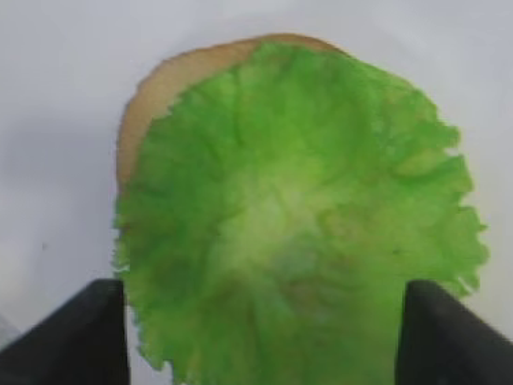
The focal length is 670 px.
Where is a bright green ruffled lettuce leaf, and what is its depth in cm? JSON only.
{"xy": [298, 187], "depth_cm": 20.7}
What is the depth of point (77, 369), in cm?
10.1
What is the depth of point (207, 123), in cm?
21.5
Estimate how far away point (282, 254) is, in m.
0.209
